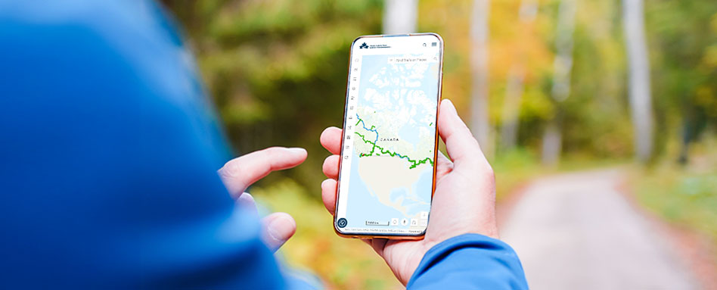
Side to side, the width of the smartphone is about 0.072m.
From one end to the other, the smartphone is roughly 0.158m.
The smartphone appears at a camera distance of 0.553m.
